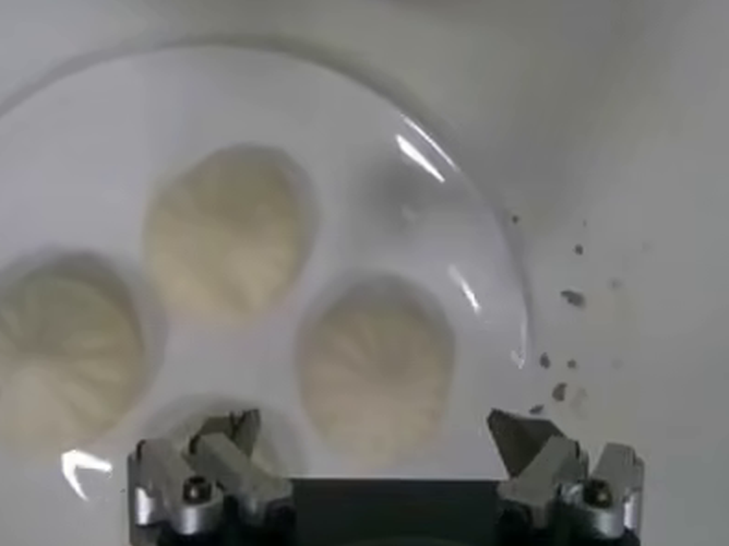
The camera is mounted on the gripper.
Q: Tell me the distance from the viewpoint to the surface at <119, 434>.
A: 0.297 meters.
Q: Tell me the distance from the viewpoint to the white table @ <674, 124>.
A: 0.389 meters.
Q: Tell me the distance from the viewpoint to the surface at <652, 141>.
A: 0.384 meters.
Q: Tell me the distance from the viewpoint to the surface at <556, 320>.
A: 0.357 meters.
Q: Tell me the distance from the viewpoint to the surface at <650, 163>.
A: 0.382 meters.
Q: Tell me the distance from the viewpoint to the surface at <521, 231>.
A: 0.358 meters.
